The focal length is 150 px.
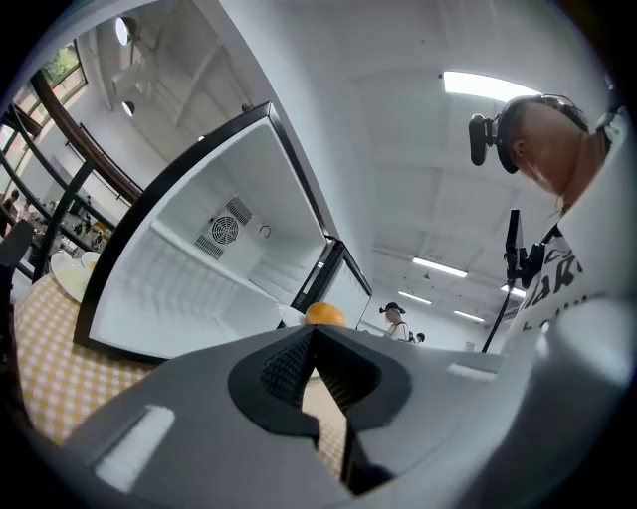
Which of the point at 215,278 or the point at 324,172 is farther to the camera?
the point at 324,172

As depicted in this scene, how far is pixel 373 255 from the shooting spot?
462.5cm

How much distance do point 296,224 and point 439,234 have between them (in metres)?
3.755

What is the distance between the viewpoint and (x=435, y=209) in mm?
2499

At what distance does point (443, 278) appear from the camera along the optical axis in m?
3.733

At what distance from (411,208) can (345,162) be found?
188.3 cm

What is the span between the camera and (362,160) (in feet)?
7.328

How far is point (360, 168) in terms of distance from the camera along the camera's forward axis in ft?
7.389

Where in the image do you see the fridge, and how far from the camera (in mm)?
[199,268], 355 mm

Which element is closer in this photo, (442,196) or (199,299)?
(199,299)

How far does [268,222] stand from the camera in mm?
502

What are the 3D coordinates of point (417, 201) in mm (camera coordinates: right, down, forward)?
(2000, -1053, 2605)

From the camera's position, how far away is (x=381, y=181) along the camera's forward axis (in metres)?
2.694

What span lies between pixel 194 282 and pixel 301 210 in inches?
14.21

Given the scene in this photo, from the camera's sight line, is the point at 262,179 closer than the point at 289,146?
No

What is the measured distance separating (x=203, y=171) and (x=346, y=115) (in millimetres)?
2180

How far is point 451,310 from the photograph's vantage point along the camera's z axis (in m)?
4.703

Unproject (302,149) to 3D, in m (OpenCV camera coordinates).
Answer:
(-0.145, -0.964, 1.222)
